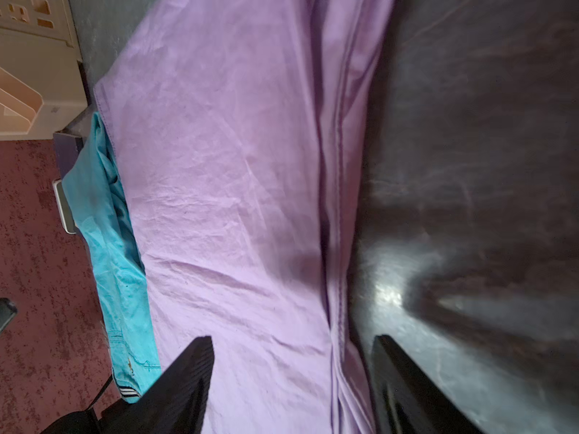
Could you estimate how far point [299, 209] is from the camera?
11 centimetres.
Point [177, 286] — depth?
19 centimetres.
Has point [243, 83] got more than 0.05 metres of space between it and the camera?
Yes.
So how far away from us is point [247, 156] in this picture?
12 centimetres.
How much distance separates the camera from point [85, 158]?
28 centimetres.
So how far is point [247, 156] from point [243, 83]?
3 centimetres.
